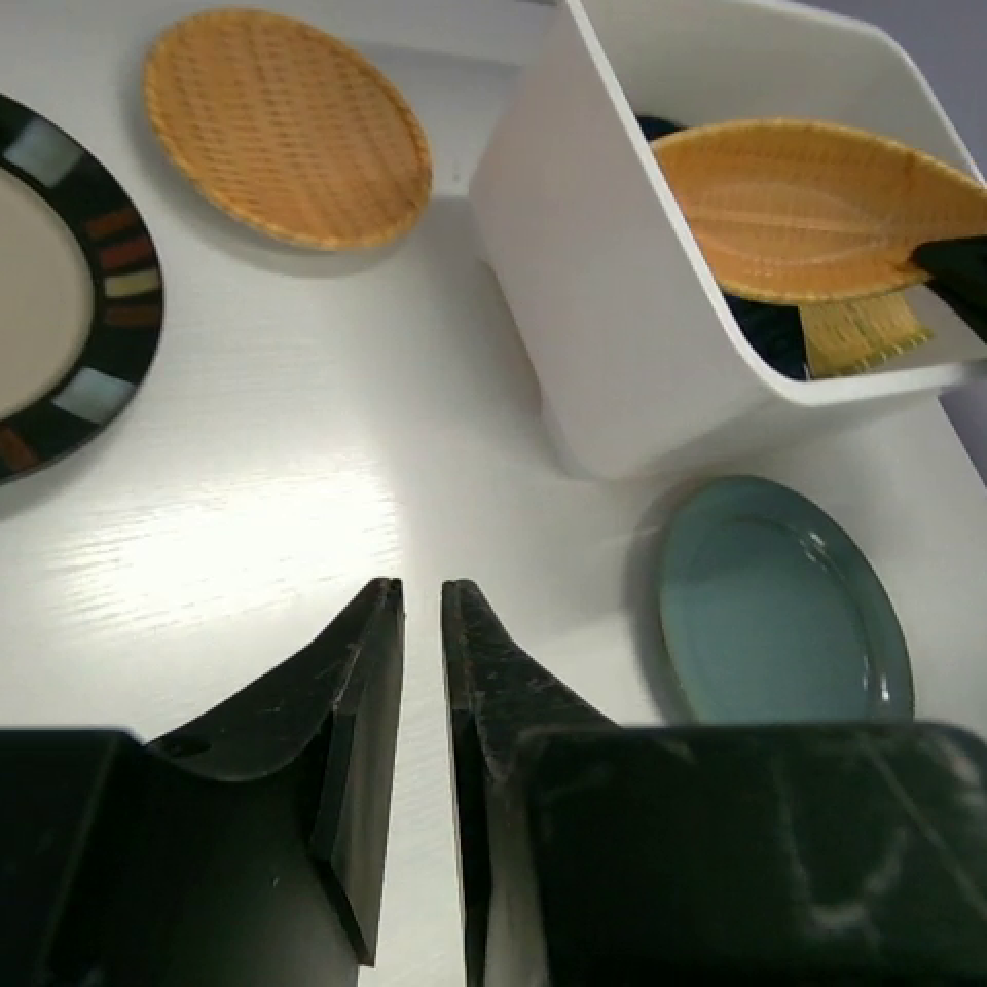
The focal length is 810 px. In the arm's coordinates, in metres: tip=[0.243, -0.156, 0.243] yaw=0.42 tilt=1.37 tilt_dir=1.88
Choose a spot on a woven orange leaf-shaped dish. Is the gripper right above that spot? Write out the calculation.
Woven orange leaf-shaped dish: pixel (807, 210)
Where the gripper would land: (193, 763)
Offset right in the picture: about 0.294 m
Offset up in the picture: about 0.315 m
Picture right, in the arm's axes = (cos(yaw), sin(yaw)) = (cos(0.42), sin(0.42)) = (0.913, 0.408)
Picture up, in the arm's axes = (-sin(yaw), cos(yaw)) = (-0.408, 0.913)
Move = offset right * picture right + offset up * picture up = 0.294 * (0.913, 0.408) + 0.315 * (-0.408, 0.913) = (0.140, 0.408) m
Goal = tip + move = (0.243, -0.156) + (0.140, 0.408) = (0.383, 0.252) m
Length of the move = sqrt(0.140^2 + 0.408^2) = 0.431 m
Lined up (within 0.02 m)? 0.431 >= 0.02, so no
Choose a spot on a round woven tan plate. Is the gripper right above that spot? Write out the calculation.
Round woven tan plate: pixel (286, 128)
Where the gripper would land: (193, 763)
Offset right in the picture: about 0.005 m
Offset up in the picture: about 0.372 m
Picture right, in the arm's axes = (cos(yaw), sin(yaw)) = (cos(0.42), sin(0.42)) = (0.913, 0.408)
Picture up, in the arm's axes = (-sin(yaw), cos(yaw)) = (-0.408, 0.913)
Move = offset right * picture right + offset up * picture up = 0.005 * (0.913, 0.408) + 0.372 * (-0.408, 0.913) = (-0.147, 0.342) m
Goal = tip + move = (0.243, -0.156) + (-0.147, 0.342) = (0.096, 0.186) m
Length of the move = sqrt((-0.147)^2 + 0.342^2) = 0.372 m
Lined up (within 0.02 m)? 0.372 >= 0.02, so no
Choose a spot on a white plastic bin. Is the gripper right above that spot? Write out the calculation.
White plastic bin: pixel (656, 385)
Where the gripper would land: (193, 763)
Offset right in the picture: about 0.183 m
Offset up in the picture: about 0.175 m
Picture right, in the arm's axes = (cos(yaw), sin(yaw)) = (cos(0.42), sin(0.42)) = (0.913, 0.408)
Picture up, in the arm's axes = (-sin(yaw), cos(yaw)) = (-0.408, 0.913)
Move = offset right * picture right + offset up * picture up = 0.183 * (0.913, 0.408) + 0.175 * (-0.408, 0.913) = (0.096, 0.234) m
Goal = tip + move = (0.243, -0.156) + (0.096, 0.234) = (0.339, 0.078) m
Length of the move = sqrt(0.096^2 + 0.234^2) = 0.253 m
Lined up (within 0.02 m)? 0.253 >= 0.02, so no
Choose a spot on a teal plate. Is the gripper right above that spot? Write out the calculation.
Teal plate: pixel (776, 611)
Where the gripper would land: (193, 763)
Offset right in the picture: about 0.360 m
Offset up in the picture: about 0.114 m
Picture right, in the arm's axes = (cos(yaw), sin(yaw)) = (cos(0.42), sin(0.42)) = (0.913, 0.408)
Picture up, in the arm's axes = (-sin(yaw), cos(yaw)) = (-0.408, 0.913)
Move = offset right * picture right + offset up * picture up = 0.360 * (0.913, 0.408) + 0.114 * (-0.408, 0.913) = (0.282, 0.251) m
Goal = tip + move = (0.243, -0.156) + (0.282, 0.251) = (0.525, 0.095) m
Length of the move = sqrt(0.282^2 + 0.251^2) = 0.378 m
Lined up (within 0.02 m)? 0.378 >= 0.02, so no
